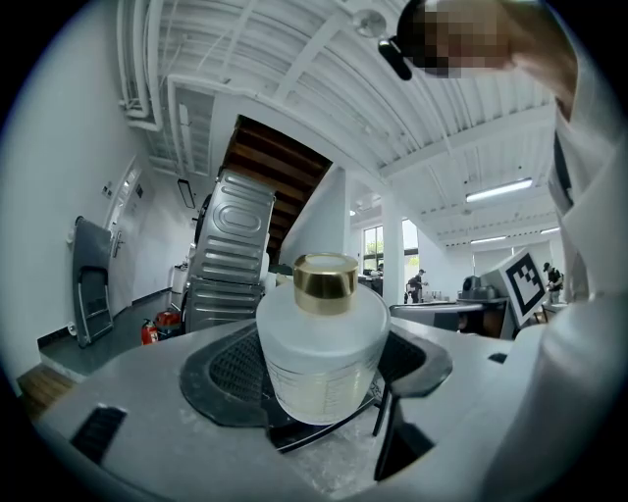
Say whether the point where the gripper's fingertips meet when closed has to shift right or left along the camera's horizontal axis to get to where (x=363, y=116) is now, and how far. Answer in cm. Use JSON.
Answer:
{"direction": "right", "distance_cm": 48.2}

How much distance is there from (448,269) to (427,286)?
1.145m

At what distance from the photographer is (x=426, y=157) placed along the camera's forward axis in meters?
1.367

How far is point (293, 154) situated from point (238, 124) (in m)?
0.705

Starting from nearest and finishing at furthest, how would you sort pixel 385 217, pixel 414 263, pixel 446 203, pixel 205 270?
pixel 205 270, pixel 385 217, pixel 446 203, pixel 414 263

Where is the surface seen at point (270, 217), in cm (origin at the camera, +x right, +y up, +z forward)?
(-37.2, 26.1, 114.8)

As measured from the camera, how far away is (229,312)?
883 millimetres

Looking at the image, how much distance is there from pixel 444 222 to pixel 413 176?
2262 millimetres

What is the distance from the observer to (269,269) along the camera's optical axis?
1.751 metres

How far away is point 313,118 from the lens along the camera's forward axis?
118.3 centimetres

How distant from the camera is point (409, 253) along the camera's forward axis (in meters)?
6.245

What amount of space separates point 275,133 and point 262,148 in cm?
22.8

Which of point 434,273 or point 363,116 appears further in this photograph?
point 434,273

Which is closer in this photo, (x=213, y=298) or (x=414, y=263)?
(x=213, y=298)

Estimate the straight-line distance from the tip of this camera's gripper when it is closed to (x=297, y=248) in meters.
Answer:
2.199

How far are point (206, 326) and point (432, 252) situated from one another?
24.084ft

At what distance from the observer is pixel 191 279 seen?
0.768 meters

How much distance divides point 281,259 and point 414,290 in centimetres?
462.0

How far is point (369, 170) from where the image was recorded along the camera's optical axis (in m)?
1.690

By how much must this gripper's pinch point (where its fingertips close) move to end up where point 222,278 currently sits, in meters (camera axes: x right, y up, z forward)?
(-0.641, -0.146, 0.777)

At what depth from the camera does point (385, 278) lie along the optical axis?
1918mm

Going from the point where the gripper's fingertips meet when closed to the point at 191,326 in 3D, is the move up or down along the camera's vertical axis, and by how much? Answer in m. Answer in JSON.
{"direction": "down", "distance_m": 0.449}

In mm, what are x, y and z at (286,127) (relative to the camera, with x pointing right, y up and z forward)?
(-300, 1201, 1200)

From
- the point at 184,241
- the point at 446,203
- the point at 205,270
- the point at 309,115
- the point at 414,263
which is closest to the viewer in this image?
the point at 205,270

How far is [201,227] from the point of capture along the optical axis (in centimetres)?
84.3

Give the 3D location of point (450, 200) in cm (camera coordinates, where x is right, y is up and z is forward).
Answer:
(265.0, 96.9, 224.1)

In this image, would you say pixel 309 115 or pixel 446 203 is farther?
pixel 446 203
